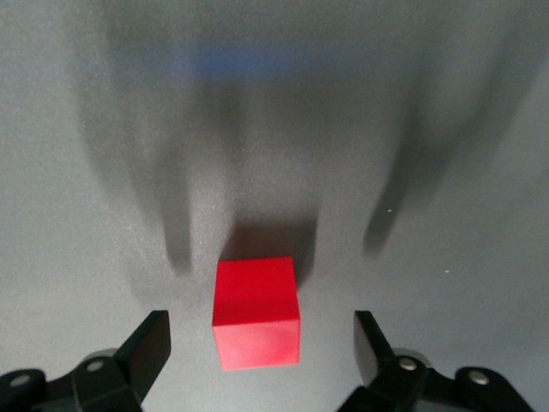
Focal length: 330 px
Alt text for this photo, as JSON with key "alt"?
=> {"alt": "A red cube on a plain grey surface, with two black gripper fingers at the bottom edge."}
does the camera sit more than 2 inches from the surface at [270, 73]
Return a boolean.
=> True
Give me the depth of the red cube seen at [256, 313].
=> 5.3 inches.
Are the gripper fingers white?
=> No, they're black.
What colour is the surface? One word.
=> Grey
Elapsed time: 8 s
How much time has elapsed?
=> 8 seconds
